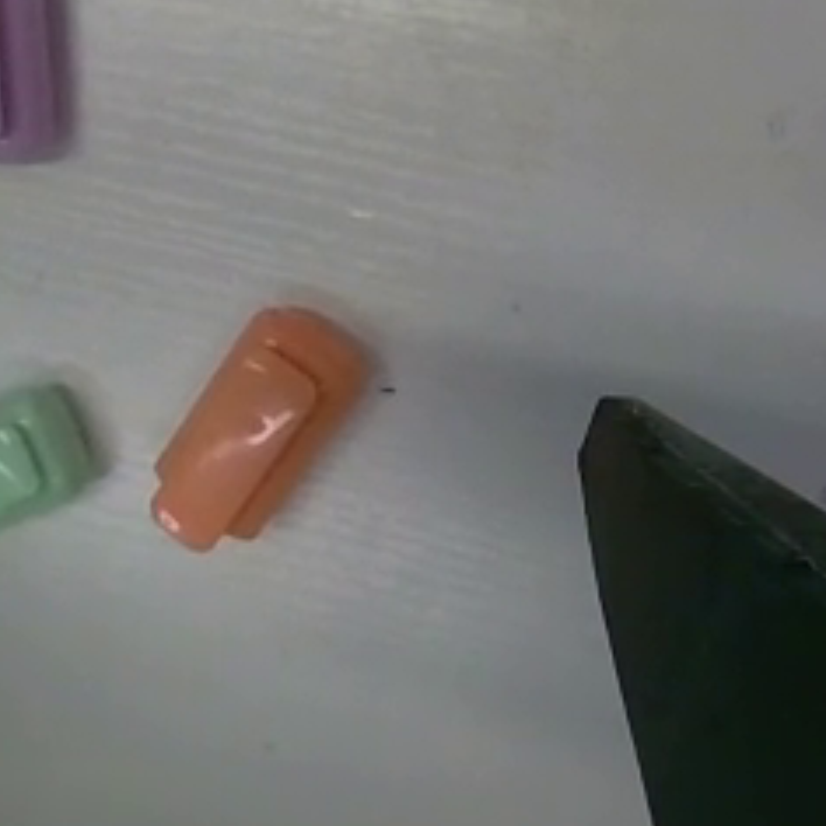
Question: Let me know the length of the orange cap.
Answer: Roughly 1.9 inches

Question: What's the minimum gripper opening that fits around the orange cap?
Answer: Roughly 0.9 inches

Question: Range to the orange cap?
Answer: Roughly 9.6 inches

